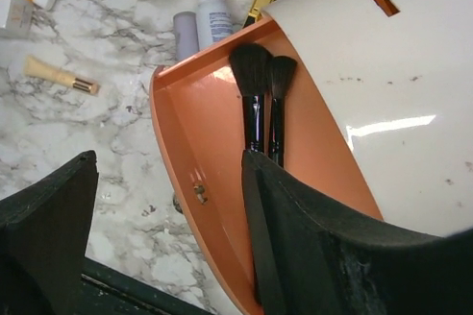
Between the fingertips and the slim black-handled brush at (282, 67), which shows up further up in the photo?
The slim black-handled brush at (282, 67).
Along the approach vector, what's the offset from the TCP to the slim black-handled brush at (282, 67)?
Roughly 11.8 centimeters.
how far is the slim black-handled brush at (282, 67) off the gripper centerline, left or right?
Right 7.6 centimeters.
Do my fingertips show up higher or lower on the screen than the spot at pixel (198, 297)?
Higher.
